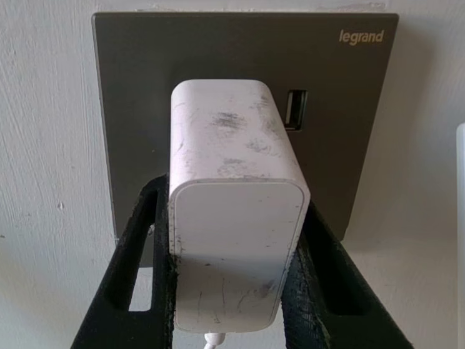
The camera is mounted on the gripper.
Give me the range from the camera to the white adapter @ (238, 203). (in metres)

I'd say 0.09 m.

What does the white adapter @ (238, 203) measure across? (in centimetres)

About 3 cm across.

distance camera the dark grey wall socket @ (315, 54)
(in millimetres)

Looks like 121 mm.

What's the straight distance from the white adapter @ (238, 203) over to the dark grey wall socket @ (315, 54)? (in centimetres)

I'd say 6 cm.

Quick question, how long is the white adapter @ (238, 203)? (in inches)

I'd put the white adapter @ (238, 203) at 3 in.

